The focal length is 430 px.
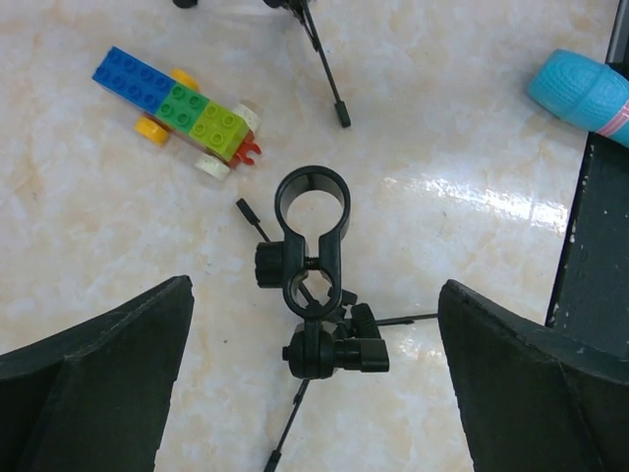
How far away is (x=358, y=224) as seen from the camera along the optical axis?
1.132 ft

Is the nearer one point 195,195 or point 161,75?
point 161,75

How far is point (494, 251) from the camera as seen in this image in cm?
33.3

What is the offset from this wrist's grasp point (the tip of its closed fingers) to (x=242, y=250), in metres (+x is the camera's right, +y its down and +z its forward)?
(-0.058, -0.008, 0.200)

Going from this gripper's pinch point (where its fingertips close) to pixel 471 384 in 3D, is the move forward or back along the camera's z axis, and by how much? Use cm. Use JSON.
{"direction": "back", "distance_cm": 3.3}

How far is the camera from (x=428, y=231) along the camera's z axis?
13.37 inches

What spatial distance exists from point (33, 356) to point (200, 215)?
0.282 meters

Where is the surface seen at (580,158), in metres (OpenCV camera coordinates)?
(0.212, -0.062, 0.338)

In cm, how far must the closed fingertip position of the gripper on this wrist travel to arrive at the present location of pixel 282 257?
1.7

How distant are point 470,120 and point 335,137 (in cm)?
11.2

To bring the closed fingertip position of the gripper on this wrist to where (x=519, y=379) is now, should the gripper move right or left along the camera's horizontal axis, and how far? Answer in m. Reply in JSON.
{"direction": "right", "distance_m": 0.045}

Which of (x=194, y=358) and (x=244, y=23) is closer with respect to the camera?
(x=194, y=358)

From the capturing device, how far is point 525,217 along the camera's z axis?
1.099 feet

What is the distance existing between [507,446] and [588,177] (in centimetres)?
30.8

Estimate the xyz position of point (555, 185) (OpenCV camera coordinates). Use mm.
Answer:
(191, -40, 337)

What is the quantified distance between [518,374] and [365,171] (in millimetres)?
274

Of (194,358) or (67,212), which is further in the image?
(67,212)

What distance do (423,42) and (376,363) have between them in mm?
306

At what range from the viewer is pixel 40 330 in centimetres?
35.3

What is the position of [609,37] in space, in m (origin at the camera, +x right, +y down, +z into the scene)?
(0.245, -0.164, 0.351)

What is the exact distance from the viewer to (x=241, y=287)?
0.345m

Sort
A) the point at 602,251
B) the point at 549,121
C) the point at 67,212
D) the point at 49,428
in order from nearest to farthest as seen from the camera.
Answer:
the point at 49,428 → the point at 602,251 → the point at 549,121 → the point at 67,212

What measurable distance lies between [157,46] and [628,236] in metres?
0.424

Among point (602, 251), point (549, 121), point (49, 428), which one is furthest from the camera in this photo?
point (549, 121)

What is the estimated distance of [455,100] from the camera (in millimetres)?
353

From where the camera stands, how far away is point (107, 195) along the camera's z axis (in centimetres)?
36.6

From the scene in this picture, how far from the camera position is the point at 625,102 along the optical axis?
299mm
